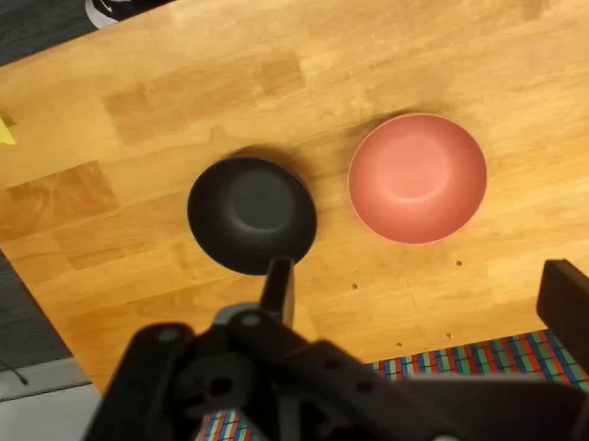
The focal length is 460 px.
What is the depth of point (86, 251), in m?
0.717
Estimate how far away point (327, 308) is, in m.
0.732
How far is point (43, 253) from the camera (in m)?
0.725
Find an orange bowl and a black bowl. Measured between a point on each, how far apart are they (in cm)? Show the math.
Orange bowl: pixel (419, 169), depth ≈ 61.9 cm
Black bowl: pixel (252, 216), depth ≈ 66.6 cm
Gap across the image ≈ 24.1 cm
Depth gap = 66.6 - 61.9 = 4.7 cm
Distance = √(gap across the image² + depth gap²) = √(24.1² + 4.7²) = 24.6 cm
